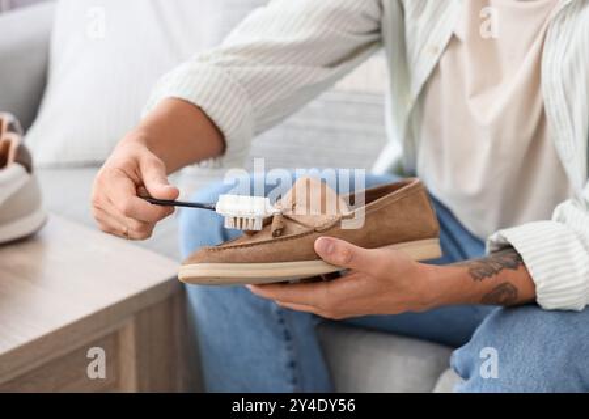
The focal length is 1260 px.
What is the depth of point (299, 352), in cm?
166.2
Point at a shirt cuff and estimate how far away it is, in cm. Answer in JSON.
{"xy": [212, 104], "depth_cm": 153.9}
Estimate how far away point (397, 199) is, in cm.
142.4
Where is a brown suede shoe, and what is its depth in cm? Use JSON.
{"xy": [313, 223], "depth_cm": 137.0}
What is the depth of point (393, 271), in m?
1.366
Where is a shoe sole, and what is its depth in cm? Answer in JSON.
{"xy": [288, 267], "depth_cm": 134.6}
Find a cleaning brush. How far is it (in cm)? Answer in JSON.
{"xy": [232, 210], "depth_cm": 131.4}
